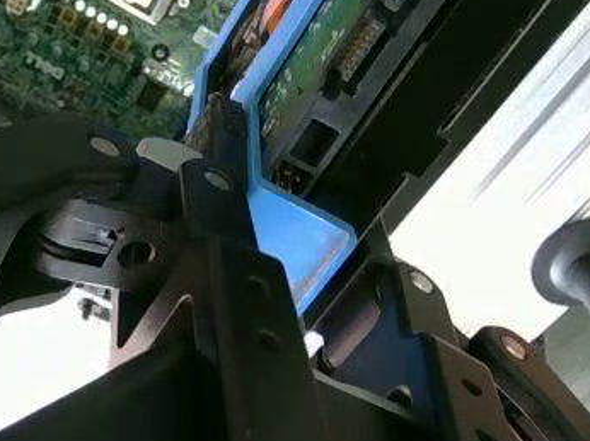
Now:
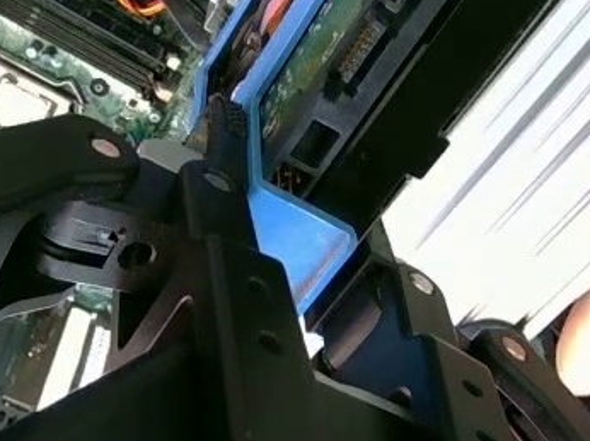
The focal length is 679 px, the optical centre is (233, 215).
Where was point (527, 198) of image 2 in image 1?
out of view
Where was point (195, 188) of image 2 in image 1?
on the gripper
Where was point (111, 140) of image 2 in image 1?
on the gripper
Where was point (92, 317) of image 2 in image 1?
hidden
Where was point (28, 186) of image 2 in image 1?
on the gripper
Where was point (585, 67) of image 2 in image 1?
out of view
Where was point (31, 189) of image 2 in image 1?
on the gripper
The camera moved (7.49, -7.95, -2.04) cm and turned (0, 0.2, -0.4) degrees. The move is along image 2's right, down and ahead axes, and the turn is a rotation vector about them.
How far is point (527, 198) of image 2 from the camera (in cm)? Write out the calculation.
Same point in image 1: out of view, so can't triangulate
Depth ≈ 47.7 cm
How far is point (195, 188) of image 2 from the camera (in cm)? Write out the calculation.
Same point in image 1: it moves with the camera, so can't triangulate
Depth ≈ 11.6 cm
